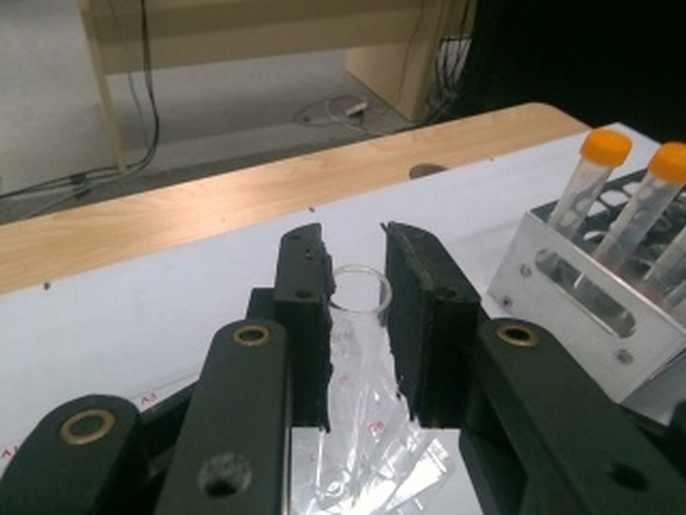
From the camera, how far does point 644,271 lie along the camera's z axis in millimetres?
257

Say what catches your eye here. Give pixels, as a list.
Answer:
- clear open tube [356,295]

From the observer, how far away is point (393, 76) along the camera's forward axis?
1.922m

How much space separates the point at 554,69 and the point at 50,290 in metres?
1.357

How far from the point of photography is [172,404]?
0.232ft

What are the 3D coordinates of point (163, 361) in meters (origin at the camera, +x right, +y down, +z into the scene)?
(-0.105, 0.061, 0.264)

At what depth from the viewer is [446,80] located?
1.854 metres

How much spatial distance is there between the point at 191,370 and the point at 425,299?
21.4 cm

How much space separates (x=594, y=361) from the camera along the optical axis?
27.6 centimetres

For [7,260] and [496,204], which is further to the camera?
[496,204]

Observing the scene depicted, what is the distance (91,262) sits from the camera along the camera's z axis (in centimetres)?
33.6

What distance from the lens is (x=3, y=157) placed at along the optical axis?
151.3 cm

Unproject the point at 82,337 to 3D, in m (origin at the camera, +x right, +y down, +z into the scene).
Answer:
(-0.157, 0.048, 0.267)

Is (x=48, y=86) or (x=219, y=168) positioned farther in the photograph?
(x=48, y=86)

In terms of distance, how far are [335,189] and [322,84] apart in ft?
6.237

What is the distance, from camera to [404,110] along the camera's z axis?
6.365 feet

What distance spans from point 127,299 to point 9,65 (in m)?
2.410

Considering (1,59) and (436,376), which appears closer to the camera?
(436,376)
